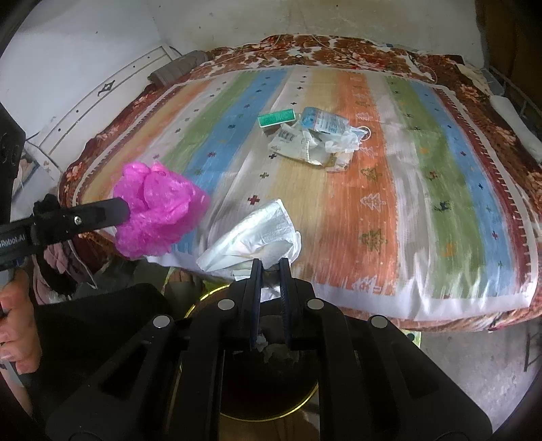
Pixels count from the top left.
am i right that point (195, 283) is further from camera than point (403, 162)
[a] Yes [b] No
a
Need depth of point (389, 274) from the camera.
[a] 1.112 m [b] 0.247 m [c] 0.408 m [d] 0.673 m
b
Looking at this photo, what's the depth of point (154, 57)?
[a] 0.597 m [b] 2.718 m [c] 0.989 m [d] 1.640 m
c
